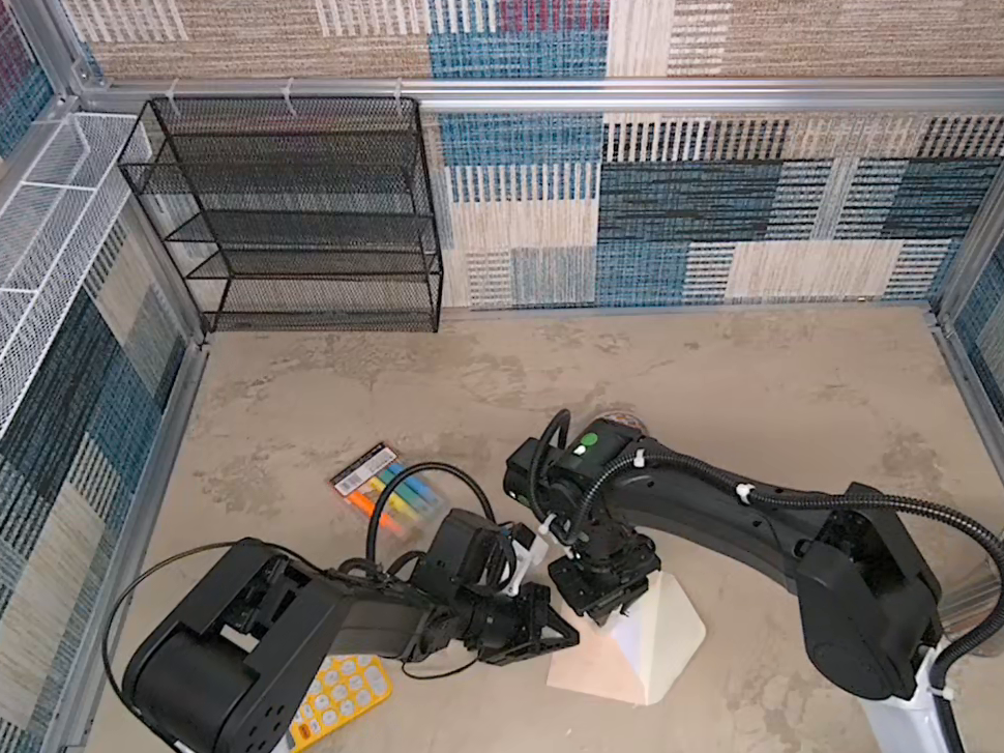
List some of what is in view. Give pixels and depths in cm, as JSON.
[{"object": "black mesh shelf rack", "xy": [277, 213], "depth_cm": 111.2}]
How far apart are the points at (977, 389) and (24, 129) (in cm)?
130.1
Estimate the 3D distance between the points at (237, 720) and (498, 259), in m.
0.83
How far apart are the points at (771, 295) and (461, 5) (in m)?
0.65
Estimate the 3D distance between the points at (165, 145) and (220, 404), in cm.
35.8
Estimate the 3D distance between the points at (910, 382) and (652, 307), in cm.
39.6
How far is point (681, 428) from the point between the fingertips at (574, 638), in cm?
33.3
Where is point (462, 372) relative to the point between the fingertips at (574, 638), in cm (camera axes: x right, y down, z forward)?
-15.6, -31.0, 26.1
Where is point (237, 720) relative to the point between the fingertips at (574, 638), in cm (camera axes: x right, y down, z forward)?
-21.6, -8.9, -43.4
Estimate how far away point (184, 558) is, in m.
0.48
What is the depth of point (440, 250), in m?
1.13
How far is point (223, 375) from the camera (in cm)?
116.9
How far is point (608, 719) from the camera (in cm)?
85.2
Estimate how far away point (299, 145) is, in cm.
103.0
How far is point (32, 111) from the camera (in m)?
0.89
